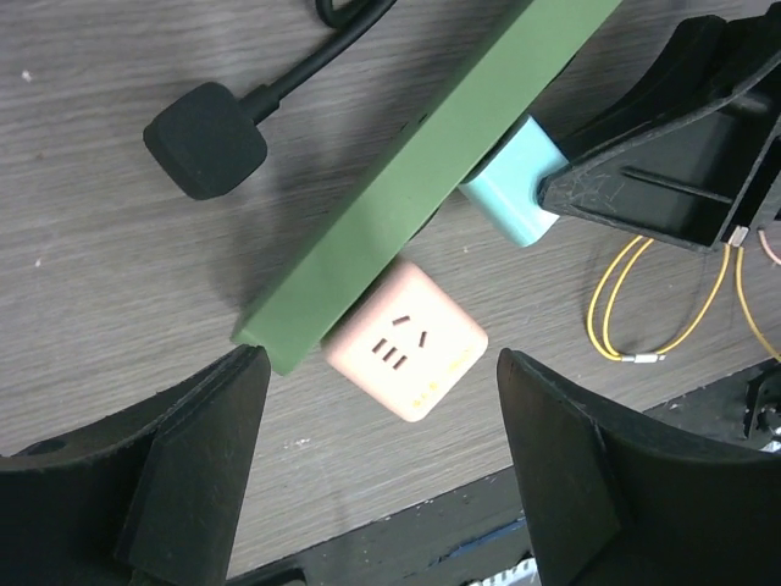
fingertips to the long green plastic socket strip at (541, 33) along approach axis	0.121 meters
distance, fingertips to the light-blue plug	0.100 meters
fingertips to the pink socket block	0.057 meters
